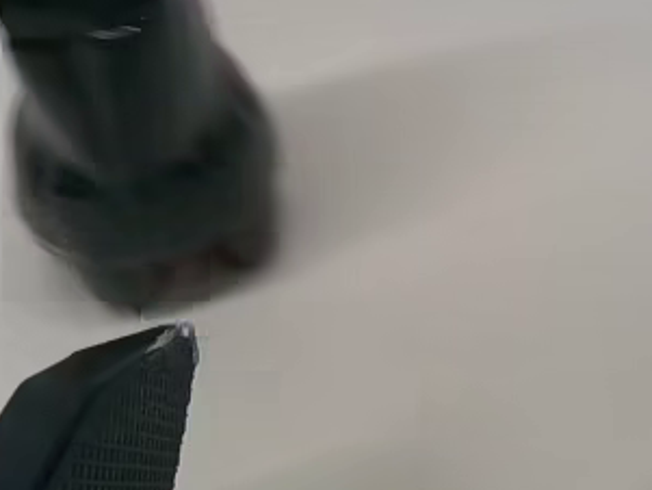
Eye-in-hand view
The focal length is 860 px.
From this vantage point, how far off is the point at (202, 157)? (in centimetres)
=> It's 17.3 centimetres away.
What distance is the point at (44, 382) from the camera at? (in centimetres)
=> 8.0 centimetres from the camera.
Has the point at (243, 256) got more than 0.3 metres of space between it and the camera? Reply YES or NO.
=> NO.
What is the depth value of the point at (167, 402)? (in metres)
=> About 0.097 metres from the camera.
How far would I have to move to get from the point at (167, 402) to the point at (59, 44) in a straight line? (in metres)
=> Roughly 0.074 metres in a straight line.
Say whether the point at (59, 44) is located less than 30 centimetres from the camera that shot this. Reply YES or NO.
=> YES.
